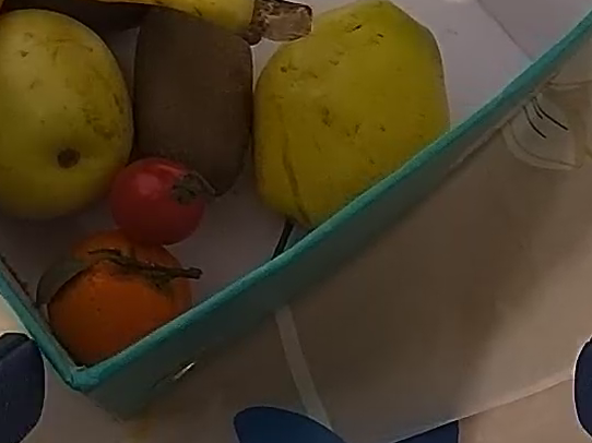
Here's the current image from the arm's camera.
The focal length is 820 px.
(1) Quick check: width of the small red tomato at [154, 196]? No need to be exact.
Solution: 3 centimetres
